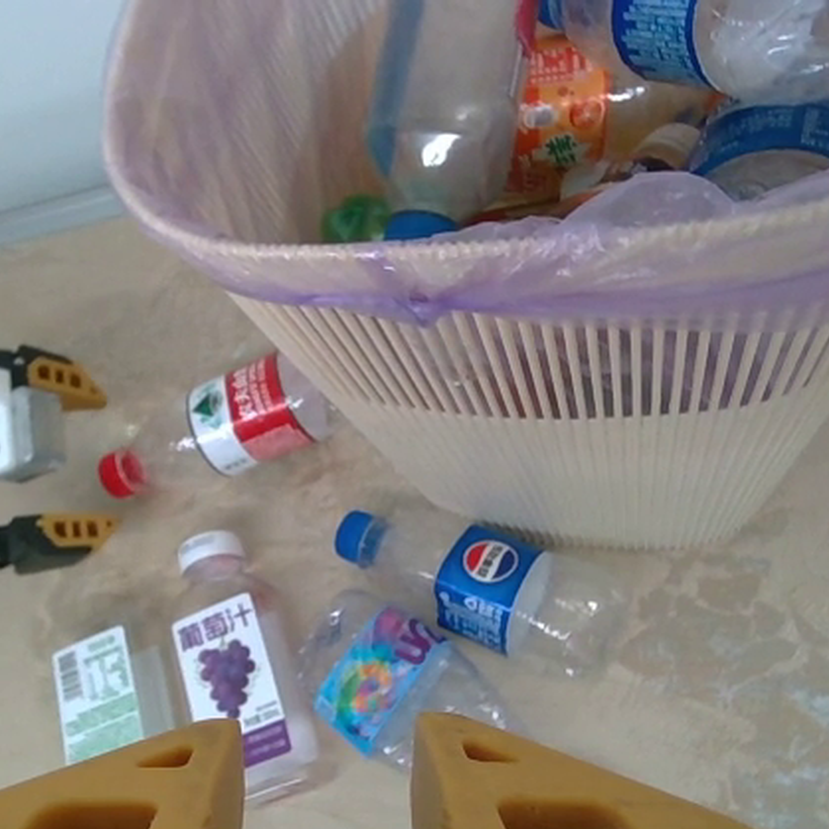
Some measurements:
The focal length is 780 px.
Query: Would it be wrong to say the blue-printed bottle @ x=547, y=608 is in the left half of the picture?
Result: Yes.
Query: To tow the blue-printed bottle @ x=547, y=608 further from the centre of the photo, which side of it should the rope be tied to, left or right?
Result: Right.
